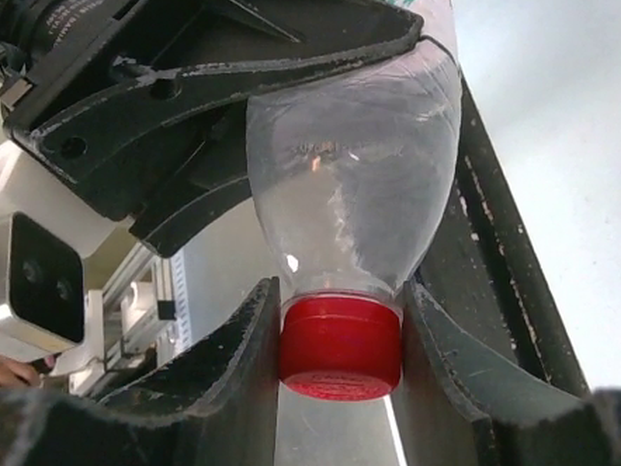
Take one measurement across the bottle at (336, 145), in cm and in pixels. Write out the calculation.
Real size ≈ 6.2 cm
Edges: (247, 145), (457, 145)
Size in pixels = 457 − 247 = 210 px
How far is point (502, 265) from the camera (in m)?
0.365
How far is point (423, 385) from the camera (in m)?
0.099
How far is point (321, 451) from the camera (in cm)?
48.5
